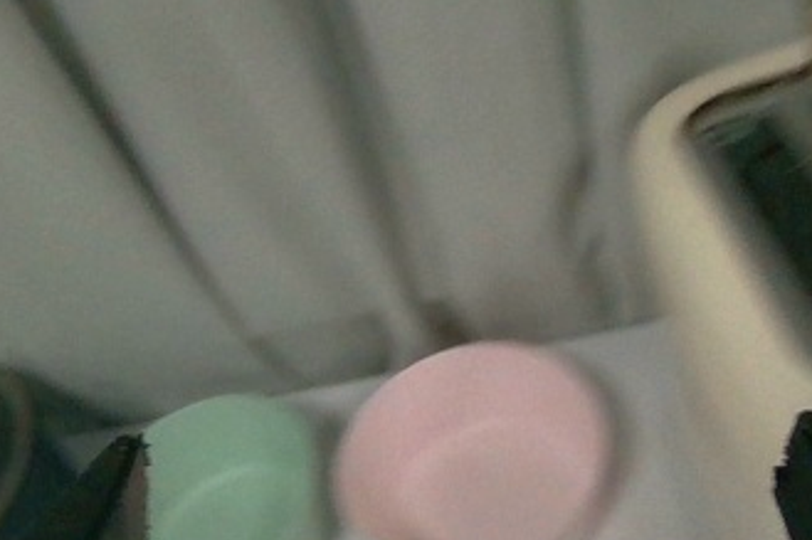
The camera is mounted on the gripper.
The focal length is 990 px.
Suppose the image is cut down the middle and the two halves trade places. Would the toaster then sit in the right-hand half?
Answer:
no
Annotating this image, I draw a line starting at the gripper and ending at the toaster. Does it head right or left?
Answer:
right
